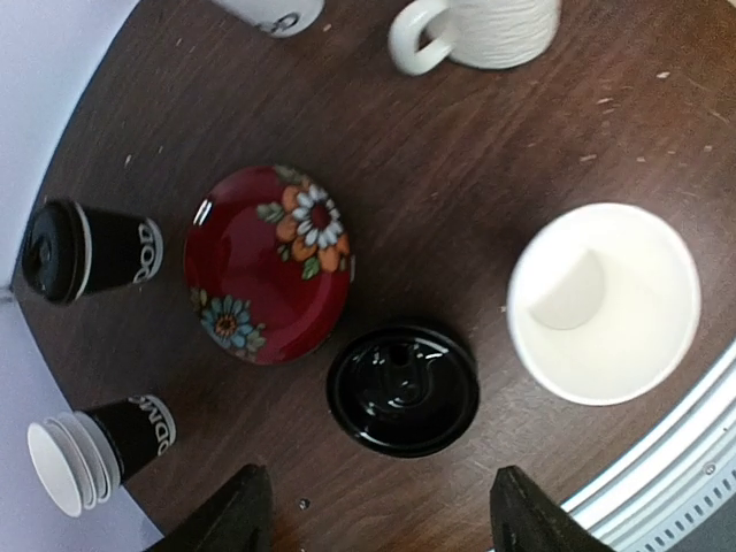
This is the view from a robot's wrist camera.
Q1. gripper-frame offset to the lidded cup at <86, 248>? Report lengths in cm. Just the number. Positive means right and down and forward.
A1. (-22.7, -1.5, 16.5)

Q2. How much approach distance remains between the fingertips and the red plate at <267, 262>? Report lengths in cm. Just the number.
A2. 21.5

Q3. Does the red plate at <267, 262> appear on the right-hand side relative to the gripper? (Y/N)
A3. N

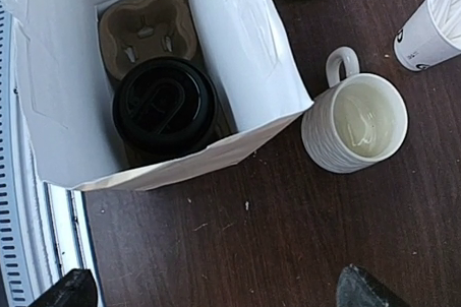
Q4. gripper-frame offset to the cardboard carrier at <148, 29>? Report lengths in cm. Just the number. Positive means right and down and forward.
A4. (-8.2, -0.9, 35.8)

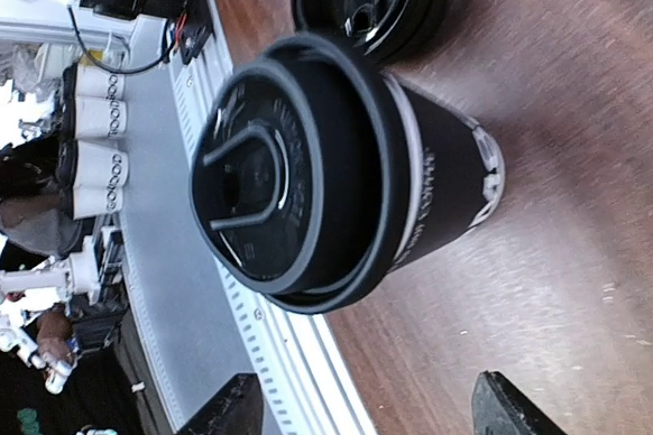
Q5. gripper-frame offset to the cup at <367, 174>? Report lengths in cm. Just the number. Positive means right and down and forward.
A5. (0.0, -5.4, 2.5)

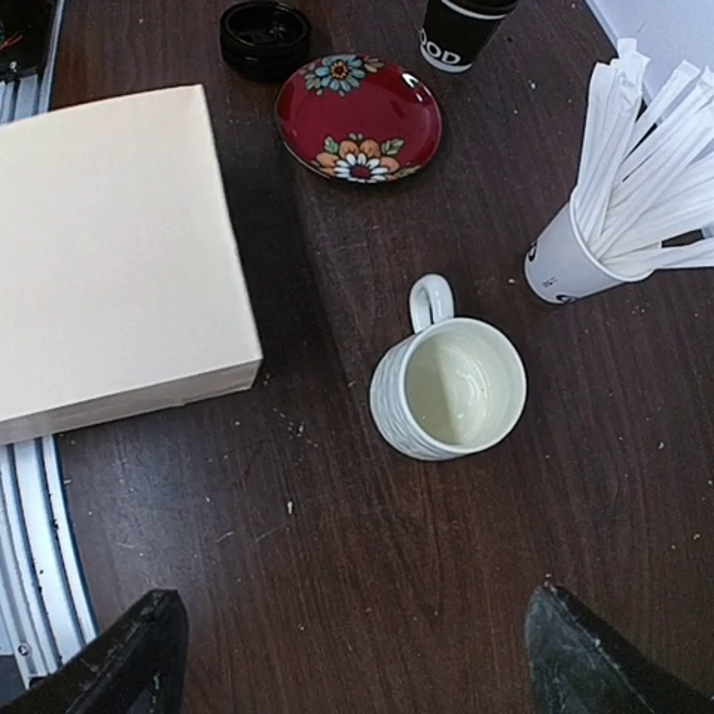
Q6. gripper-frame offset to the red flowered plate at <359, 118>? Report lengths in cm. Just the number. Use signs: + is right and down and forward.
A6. (0.7, -11.3, 43.4)

